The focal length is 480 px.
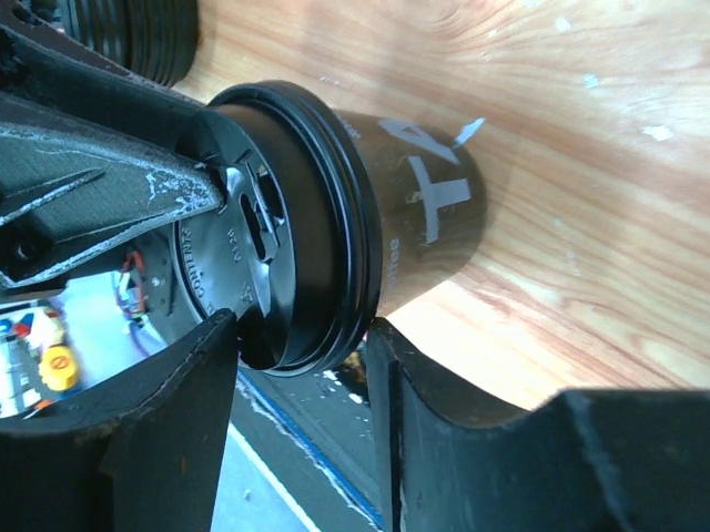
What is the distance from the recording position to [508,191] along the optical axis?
0.185m

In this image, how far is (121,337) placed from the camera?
1.757ft

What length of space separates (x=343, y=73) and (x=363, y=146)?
0.105 m

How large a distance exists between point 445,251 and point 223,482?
1.124ft

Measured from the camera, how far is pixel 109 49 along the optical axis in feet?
0.883

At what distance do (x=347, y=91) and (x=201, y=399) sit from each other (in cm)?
17.2

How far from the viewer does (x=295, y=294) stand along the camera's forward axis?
0.395 feet

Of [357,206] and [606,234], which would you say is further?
[606,234]

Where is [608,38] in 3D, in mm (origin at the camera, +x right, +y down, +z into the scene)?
(78, -71, 152)

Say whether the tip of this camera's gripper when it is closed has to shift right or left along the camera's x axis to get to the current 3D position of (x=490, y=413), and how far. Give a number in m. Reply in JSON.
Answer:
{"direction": "right", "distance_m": 0.037}

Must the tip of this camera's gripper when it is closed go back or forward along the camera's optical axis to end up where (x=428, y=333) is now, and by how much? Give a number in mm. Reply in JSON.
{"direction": "forward", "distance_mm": 76}

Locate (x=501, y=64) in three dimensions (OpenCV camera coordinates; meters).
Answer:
(0.053, -0.073, 0.177)

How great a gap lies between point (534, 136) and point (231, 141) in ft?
0.356

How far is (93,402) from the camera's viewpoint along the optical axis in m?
0.074

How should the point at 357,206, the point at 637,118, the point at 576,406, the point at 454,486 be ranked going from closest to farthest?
1. the point at 576,406
2. the point at 454,486
3. the point at 357,206
4. the point at 637,118

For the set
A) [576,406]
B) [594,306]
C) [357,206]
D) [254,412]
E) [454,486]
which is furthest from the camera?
[254,412]

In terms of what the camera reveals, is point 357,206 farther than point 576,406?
Yes

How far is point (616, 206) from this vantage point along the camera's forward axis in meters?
0.161

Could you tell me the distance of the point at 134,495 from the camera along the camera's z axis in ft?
0.223

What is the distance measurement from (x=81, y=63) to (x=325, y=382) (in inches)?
8.21

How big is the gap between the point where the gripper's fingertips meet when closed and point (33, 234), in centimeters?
9.6

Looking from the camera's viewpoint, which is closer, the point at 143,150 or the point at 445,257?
the point at 143,150

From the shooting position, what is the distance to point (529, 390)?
196 mm

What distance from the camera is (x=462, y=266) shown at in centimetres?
19.6

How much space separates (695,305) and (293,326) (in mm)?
123

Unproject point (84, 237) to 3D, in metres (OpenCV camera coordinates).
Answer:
(-0.090, -0.009, 0.152)

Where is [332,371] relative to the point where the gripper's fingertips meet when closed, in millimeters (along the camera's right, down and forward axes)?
(3, 46, 135)
